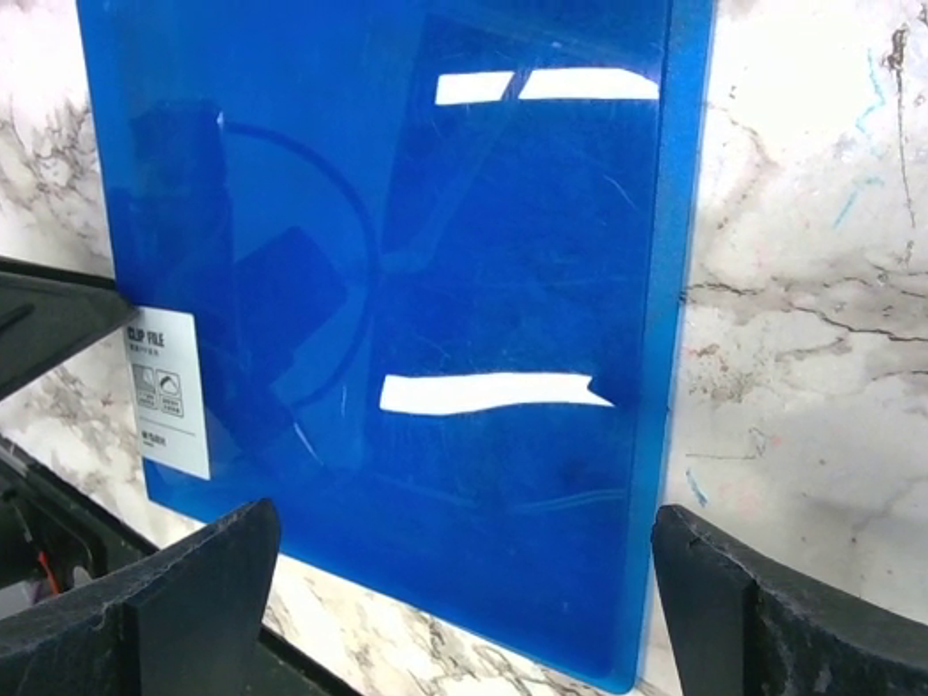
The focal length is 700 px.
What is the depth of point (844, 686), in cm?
6.8
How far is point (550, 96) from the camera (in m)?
0.175
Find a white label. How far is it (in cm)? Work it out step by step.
Pixel: (159, 336)
Endpoints: (157, 310), (175, 468)
Size in the image = √((175 - 157)² + (468 - 310)²) = 159 px
True size ≈ 6.9 cm
Distance = focal length × true size / size in the image = 700 × 6.9 / 159 = 30.4 cm
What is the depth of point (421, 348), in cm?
22.4
